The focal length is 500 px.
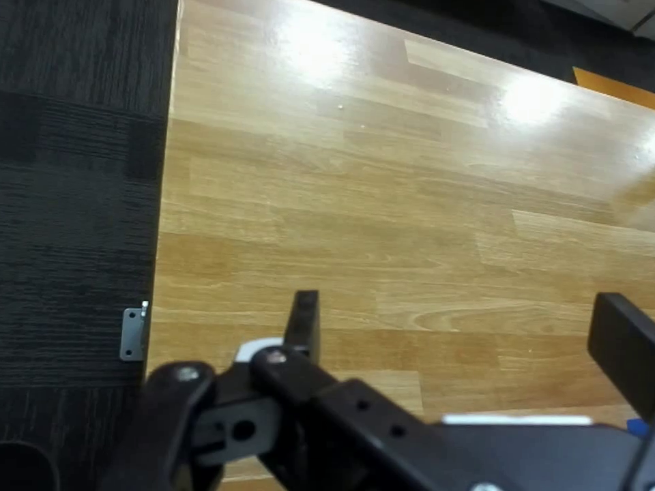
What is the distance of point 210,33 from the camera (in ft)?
1.174

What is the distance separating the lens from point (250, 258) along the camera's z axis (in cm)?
30.8

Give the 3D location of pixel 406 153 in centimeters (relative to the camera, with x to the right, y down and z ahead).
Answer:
(6.2, -7.2, 38.8)

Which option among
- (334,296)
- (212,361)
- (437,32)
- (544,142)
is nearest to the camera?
(212,361)

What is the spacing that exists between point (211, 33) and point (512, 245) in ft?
0.905

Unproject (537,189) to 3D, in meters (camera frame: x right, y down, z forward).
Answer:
(0.186, -0.050, 0.430)

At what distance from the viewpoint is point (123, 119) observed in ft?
3.714

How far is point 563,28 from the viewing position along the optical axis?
5.799 ft

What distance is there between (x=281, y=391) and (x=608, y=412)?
1.170 ft

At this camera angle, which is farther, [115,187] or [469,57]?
[115,187]

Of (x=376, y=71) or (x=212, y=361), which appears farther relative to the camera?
(x=376, y=71)

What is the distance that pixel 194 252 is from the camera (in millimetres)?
296

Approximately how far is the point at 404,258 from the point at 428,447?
276 mm

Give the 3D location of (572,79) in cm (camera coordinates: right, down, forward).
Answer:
(83.7, -56.9, 165.9)

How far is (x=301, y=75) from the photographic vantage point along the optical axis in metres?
0.377

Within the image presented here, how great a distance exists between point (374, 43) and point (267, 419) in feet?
1.227

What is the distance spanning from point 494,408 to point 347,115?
235mm

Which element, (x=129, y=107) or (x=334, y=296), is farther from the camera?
(x=129, y=107)

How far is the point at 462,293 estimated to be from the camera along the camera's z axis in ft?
1.173

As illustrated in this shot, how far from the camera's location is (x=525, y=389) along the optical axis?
34.6 centimetres

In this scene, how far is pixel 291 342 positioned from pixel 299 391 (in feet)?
0.082

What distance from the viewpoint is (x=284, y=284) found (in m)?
0.309

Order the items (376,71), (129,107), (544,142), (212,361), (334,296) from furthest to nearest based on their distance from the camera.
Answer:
1. (129,107)
2. (544,142)
3. (376,71)
4. (334,296)
5. (212,361)
